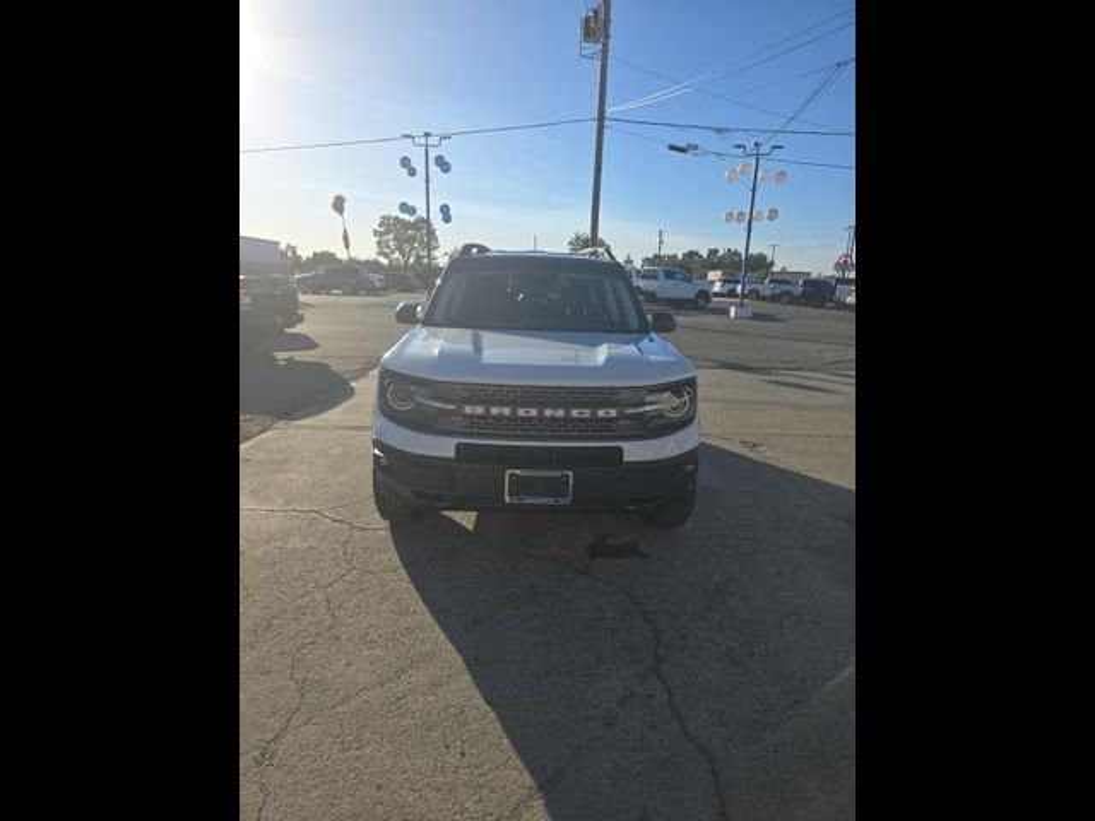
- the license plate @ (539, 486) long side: 0.34 m
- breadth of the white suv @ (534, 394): 1.76 m
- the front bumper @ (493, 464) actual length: 1.72 m
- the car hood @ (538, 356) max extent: 1.76 m
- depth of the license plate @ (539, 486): 3.23 m
